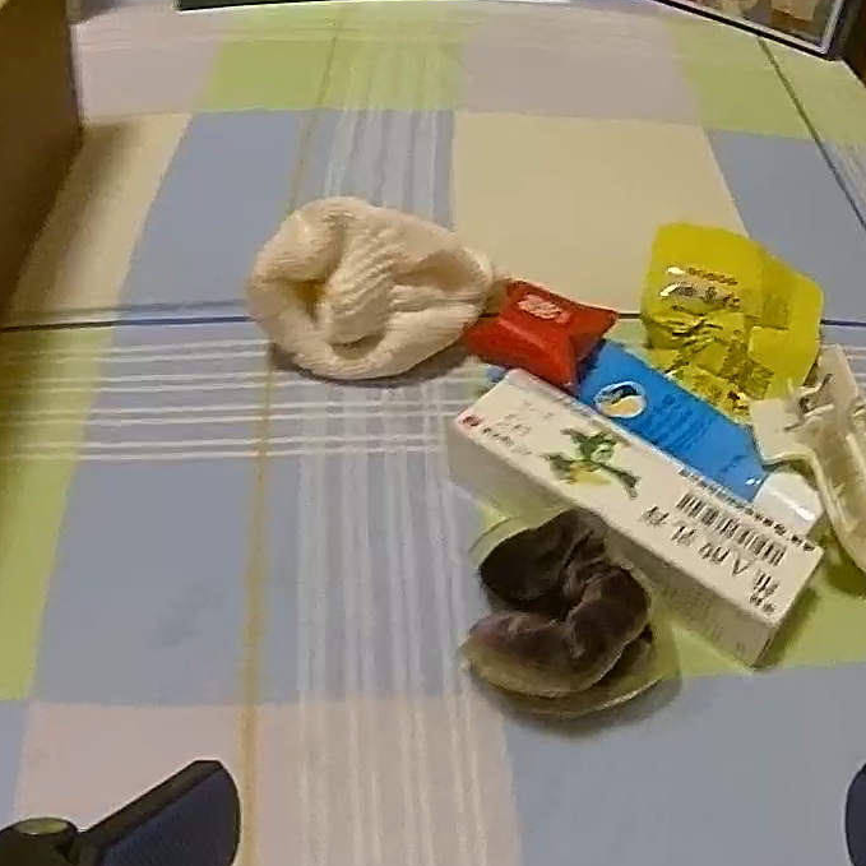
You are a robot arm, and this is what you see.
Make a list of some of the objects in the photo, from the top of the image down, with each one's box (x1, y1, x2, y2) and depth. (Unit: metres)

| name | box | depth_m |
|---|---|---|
| white cloth | [246, 196, 497, 380] | 0.325 |
| yellow snack packet | [642, 223, 823, 421] | 0.366 |
| red snack packet | [460, 279, 617, 389] | 0.336 |
| blue and white package | [573, 341, 769, 503] | 0.359 |
| white ointment box | [448, 371, 821, 666] | 0.288 |
| dark brown scrunchie | [464, 510, 650, 698] | 0.258 |

